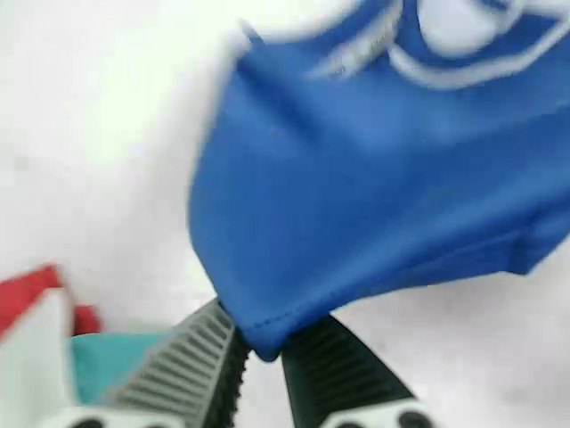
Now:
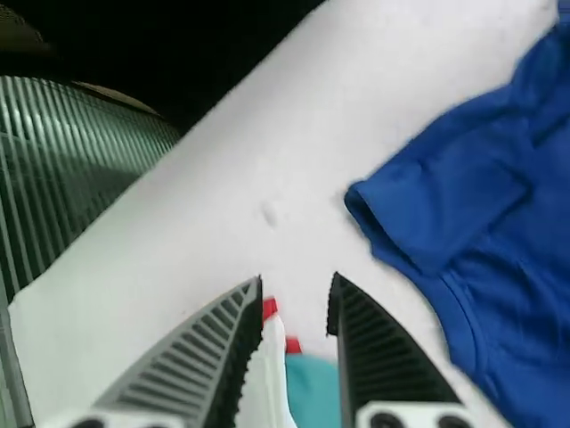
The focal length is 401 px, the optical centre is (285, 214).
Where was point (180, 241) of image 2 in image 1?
out of view
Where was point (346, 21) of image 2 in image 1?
out of view
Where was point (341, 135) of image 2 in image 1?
[117, 55]
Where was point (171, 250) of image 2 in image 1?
out of view
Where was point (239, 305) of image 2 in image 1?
on the gripper
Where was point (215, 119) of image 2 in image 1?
out of view
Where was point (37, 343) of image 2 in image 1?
out of view
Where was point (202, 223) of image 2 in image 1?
out of view
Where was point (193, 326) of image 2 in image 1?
on the gripper
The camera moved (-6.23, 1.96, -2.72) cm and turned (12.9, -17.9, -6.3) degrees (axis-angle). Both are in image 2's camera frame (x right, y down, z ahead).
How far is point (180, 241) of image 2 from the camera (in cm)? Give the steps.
Match in image 1: out of view, so can't triangulate
Estimated depth ≈ 41.8 cm
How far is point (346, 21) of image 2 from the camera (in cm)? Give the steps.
Match in image 1: out of view, so can't triangulate
Estimated depth ≈ 37.1 cm
